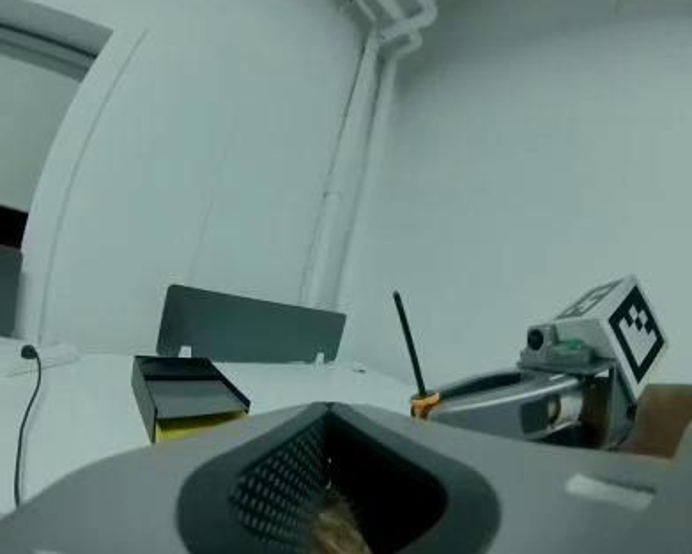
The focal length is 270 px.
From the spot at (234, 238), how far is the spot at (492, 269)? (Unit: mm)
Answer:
1076mm
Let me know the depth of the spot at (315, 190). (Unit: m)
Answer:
1.246m
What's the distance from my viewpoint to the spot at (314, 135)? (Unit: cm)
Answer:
120.6cm
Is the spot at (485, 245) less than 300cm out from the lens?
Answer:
yep
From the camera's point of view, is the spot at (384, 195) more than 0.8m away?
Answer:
yep
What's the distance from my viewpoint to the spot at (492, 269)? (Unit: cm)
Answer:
108.1cm
